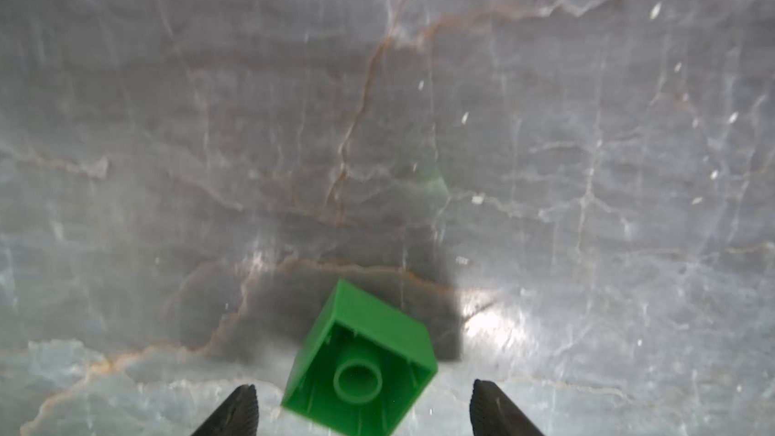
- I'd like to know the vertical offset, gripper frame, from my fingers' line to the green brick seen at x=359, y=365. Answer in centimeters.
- Viewed through the wrist-mounted camera, the green brick seen at x=359, y=365 is displaced vertically from the gripper's boresight by 1.5 centimeters up.
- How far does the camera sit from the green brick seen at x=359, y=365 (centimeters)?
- The distance between the lens and the green brick seen at x=359, y=365 is 8.9 centimeters.
